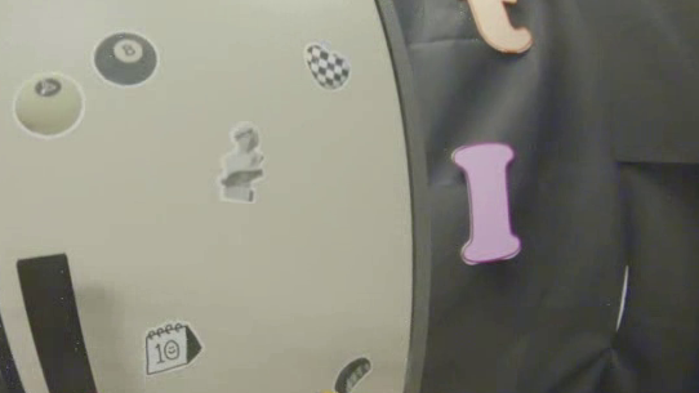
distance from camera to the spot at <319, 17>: 35.1 cm
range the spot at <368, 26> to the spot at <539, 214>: 80.5 cm
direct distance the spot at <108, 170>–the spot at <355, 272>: 22.6 cm
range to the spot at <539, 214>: 100.8 cm
